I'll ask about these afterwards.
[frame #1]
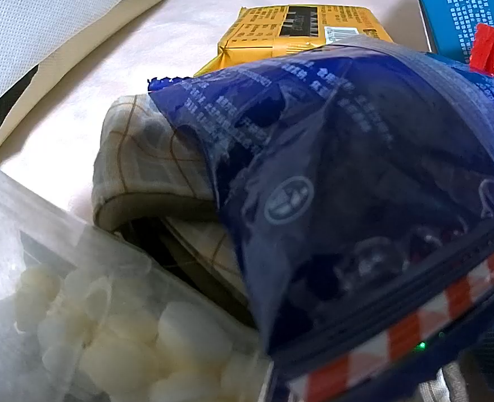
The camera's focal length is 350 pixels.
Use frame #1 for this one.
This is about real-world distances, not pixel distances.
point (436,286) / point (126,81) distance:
177 millimeters
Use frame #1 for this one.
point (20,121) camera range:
173 millimeters
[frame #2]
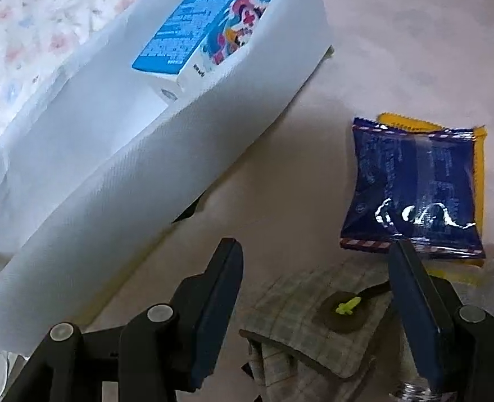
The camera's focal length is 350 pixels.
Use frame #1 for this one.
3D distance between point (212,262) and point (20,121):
176 millimeters
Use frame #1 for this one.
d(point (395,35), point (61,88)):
199 millimeters
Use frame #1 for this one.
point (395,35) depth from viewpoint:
162 millimeters
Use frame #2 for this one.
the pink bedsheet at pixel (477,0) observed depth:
244 millimeters
